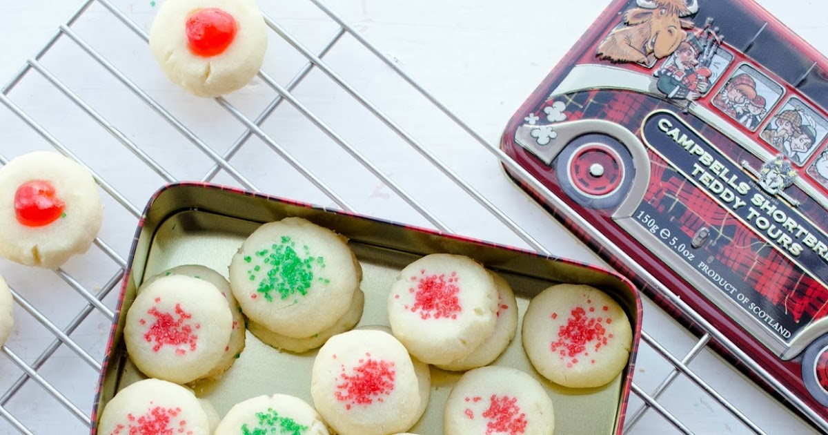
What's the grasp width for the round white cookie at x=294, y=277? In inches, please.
1.7 in
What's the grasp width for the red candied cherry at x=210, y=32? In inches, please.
0.7 in
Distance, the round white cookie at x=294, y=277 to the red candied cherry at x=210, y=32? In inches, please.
3.5 in
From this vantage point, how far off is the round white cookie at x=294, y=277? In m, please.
0.397 m
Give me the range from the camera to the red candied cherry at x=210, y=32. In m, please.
0.410 m
